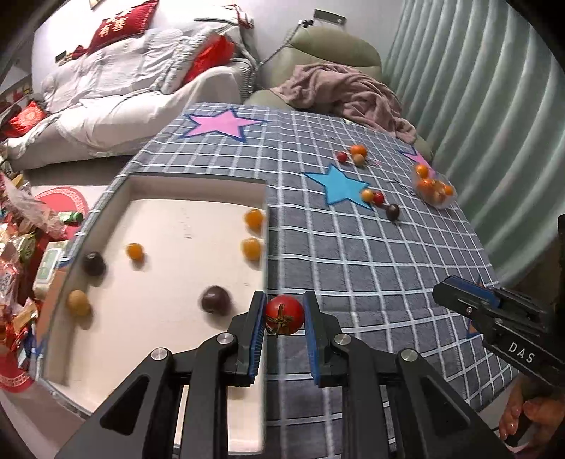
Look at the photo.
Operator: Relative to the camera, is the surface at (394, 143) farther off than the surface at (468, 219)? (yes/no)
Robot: no
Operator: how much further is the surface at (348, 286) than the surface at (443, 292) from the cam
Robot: 0.098 m
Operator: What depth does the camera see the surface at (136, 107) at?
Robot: 0.774 m
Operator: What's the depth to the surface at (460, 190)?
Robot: 0.737 m
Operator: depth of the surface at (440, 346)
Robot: 0.197 m
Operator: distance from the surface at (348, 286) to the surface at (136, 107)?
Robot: 1.245 m
